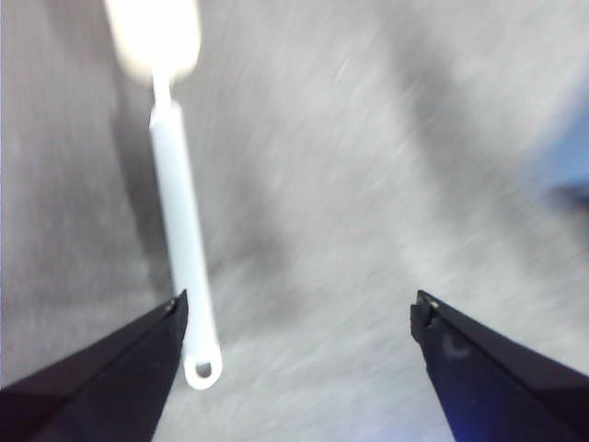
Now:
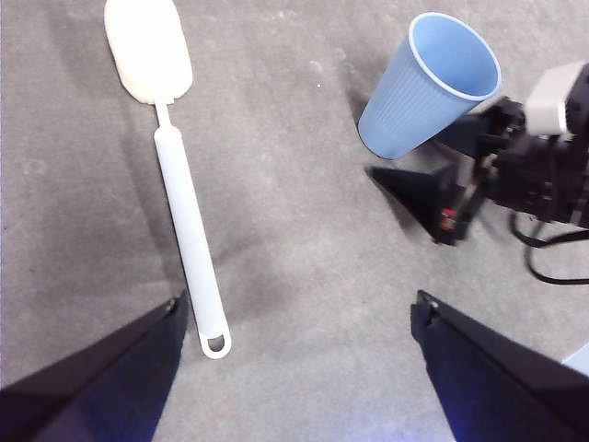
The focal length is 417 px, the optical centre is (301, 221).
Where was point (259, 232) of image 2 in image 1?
[261, 240]
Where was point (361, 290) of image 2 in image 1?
[367, 313]
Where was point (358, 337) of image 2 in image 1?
[359, 366]
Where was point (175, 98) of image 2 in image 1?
[177, 71]
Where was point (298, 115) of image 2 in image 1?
[316, 104]
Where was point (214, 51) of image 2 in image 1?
[227, 19]
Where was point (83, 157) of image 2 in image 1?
[65, 141]
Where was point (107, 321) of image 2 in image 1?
[80, 338]
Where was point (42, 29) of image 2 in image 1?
out of view
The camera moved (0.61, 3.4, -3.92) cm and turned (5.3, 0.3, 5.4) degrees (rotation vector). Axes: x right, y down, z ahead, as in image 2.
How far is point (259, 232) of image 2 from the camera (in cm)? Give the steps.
Same point in image 1: (261, 240)
Lens distortion: small
With the camera's turn undone = (261, 240) rotated by (-5.3, -0.3, -5.4) degrees = (262, 283)
Disparity in y = 283 − 232 = 51 px
Pixels from centre = 283 − 221 = 62 px
Depth = (focal length × move down − pixels from centre × move ahead) / disparity = (417 × 3.4 − 62 × (-3.92)) / 51 = (1417.8 − (-243.04)) / 51 = 1660.84 / 51 = 32.6 cm
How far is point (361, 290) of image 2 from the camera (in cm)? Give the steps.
Same point in image 1: (367, 313)
Lens distortion: small
With the camera's turn undone = (367, 313) rotated by (-5.3, -0.3, -5.4) degrees = (377, 347)
Disparity in y = 347 − 290 = 57 px
Pixels from centre = 347 − 221 = 126 px
Depth = (focal length × move down − pixels from centre × move ahead) / disparity = (417 × 3.4 − 126 × (-3.92)) / 57 = (1417.8 − (-493.92)) / 57 = 1911.72 / 57 = 33.5 cm
